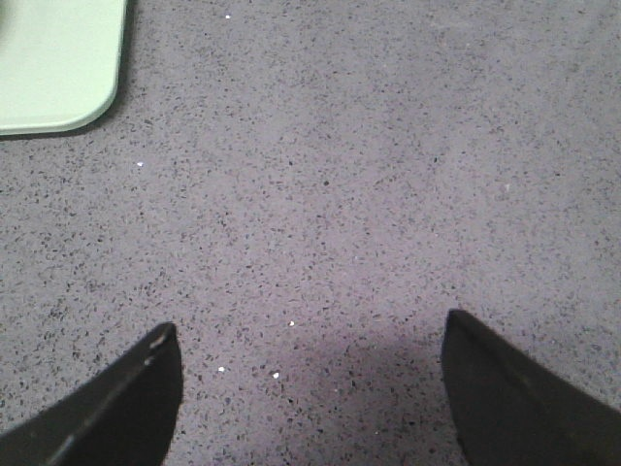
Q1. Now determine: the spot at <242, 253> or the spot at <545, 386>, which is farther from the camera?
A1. The spot at <242, 253>.

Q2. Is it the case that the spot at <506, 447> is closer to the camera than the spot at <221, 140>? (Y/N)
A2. Y.

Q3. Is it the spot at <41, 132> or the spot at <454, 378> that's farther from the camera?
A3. The spot at <41, 132>.

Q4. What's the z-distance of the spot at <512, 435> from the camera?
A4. 0.081 m.

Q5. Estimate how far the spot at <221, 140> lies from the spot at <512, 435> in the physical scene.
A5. 0.263 m.

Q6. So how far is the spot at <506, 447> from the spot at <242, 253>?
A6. 0.204 m.

